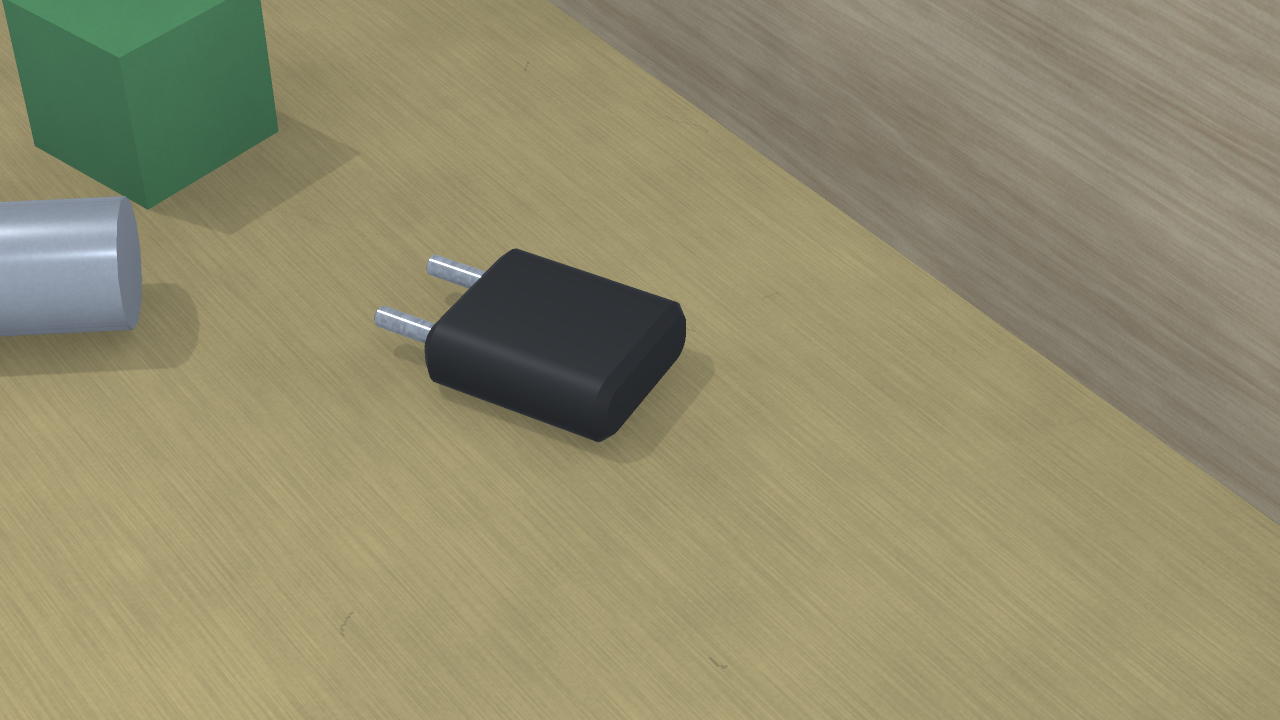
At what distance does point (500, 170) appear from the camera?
49.0 centimetres

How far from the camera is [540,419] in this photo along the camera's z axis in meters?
0.42

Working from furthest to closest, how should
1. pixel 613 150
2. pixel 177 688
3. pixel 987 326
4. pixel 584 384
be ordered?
1. pixel 613 150
2. pixel 987 326
3. pixel 584 384
4. pixel 177 688

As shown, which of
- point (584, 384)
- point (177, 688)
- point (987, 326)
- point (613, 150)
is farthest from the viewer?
point (613, 150)

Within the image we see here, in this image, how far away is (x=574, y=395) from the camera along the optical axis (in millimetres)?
413

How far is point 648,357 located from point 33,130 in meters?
0.16

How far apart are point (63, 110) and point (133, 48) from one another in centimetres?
3.4

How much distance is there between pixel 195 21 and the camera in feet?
1.53

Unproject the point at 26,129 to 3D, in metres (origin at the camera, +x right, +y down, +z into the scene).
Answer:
(-0.141, -0.053, 0.504)

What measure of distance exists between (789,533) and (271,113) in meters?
0.17

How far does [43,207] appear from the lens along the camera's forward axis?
0.44 meters

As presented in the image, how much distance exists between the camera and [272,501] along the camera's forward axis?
40.9cm

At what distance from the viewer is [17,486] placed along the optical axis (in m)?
0.41

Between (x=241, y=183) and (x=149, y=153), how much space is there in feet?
0.07

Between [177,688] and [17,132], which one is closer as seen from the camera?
[177,688]

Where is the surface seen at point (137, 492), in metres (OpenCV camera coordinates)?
(-0.094, 0.025, 0.411)

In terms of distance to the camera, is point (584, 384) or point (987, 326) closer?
point (584, 384)

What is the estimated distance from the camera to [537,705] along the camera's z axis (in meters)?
0.37

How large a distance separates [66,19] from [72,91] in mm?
17

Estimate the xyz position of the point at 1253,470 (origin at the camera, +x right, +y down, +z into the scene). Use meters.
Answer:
(0.123, 0.022, 0.442)

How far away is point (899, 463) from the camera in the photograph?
41.5cm

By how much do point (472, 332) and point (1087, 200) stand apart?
13.0 centimetres

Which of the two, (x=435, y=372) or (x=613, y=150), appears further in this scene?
(x=613, y=150)
